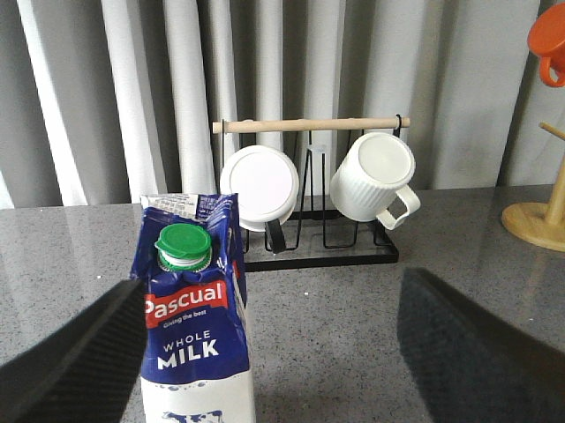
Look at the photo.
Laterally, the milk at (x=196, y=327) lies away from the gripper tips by 4.9 centimeters to the left.
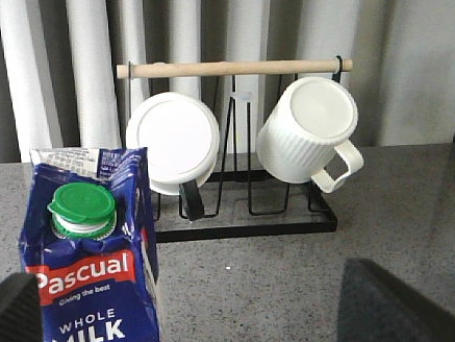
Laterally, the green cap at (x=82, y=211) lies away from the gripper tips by 5.5 centimeters to the left.
